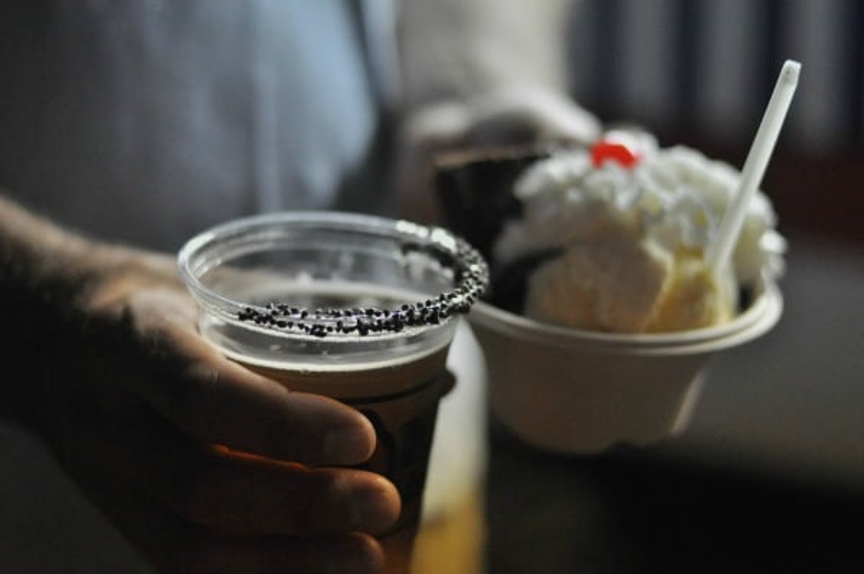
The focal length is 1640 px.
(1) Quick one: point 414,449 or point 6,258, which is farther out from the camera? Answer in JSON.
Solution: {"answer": "point 6,258"}
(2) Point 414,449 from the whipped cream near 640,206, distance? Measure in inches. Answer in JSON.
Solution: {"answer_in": 5.0}
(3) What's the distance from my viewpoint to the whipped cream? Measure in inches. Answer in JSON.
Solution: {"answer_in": 22.6}
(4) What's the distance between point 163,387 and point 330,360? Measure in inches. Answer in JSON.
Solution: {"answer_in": 2.0}
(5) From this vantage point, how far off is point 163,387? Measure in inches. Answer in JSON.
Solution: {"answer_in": 19.3}
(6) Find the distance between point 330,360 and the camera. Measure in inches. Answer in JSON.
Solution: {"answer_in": 19.4}
